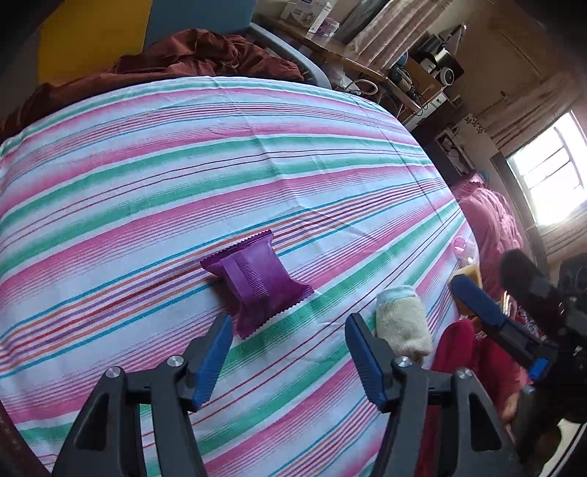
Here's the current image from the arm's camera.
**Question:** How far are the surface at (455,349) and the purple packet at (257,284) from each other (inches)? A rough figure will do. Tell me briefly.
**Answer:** 9 inches

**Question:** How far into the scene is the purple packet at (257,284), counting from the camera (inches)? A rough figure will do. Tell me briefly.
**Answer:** I'd say 6 inches.

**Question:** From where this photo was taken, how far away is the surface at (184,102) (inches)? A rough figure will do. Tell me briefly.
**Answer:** Depth: 8 inches.

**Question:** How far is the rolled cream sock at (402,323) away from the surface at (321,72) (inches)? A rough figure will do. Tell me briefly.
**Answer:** Looks like 26 inches.

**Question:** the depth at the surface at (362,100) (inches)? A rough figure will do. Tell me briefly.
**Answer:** Roughly 18 inches from the viewpoint.

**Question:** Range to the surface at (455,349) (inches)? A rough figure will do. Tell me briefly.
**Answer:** That's 7 inches.

